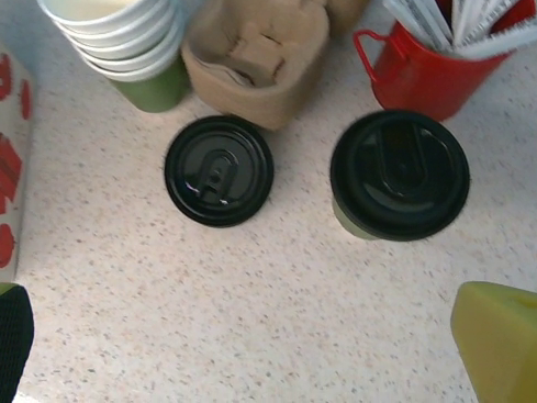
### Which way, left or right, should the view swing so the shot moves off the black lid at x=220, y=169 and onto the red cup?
right

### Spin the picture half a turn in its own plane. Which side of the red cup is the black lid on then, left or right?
right

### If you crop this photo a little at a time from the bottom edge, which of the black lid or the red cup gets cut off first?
the black lid

